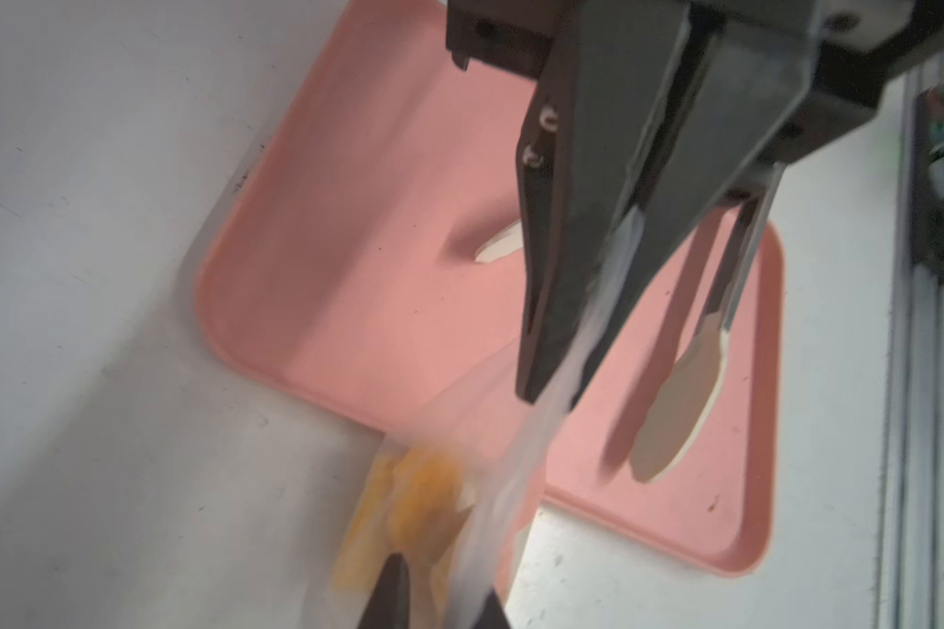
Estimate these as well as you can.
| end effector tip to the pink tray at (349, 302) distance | 130mm. |
